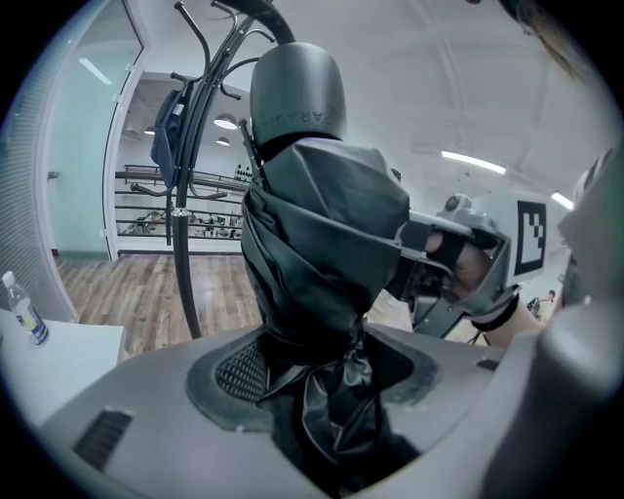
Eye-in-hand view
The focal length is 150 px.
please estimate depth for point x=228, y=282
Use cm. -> roughly 149.4 centimetres
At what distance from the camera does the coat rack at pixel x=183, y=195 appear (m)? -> roughly 0.315 metres
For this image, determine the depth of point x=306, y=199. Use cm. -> roughly 7.1 centimetres
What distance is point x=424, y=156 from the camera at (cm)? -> roughly 304.6 centimetres
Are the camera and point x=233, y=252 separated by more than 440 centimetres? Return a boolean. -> false
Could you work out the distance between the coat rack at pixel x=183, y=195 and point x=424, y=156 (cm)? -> roughly 498.7 centimetres
